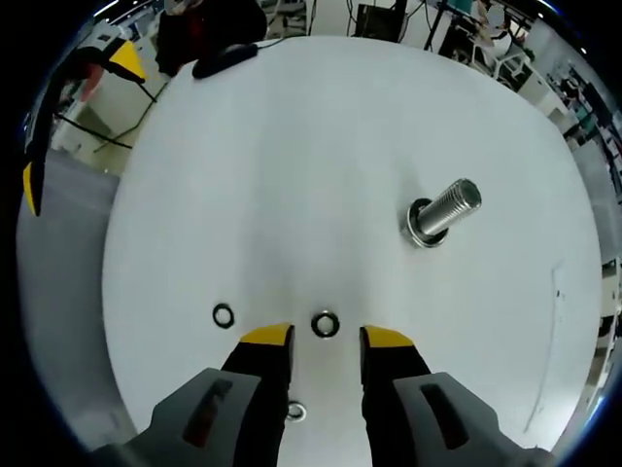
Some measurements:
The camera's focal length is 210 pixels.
Of the two, the point at <267, 226> and the upright bolt at pixel <442, 215>, the one nearest the camera is the upright bolt at pixel <442, 215>.
Measured point to point, the upright bolt at pixel <442, 215> and the point at <413, 160> are 8.7 cm apart.
The distance between the lens and the point at <246, 172> is 16.0 cm.
The picture puts the point at <454, 334> at a depth of 12.6 cm.
The depth of the point at <284, 287> is 13.7 cm.
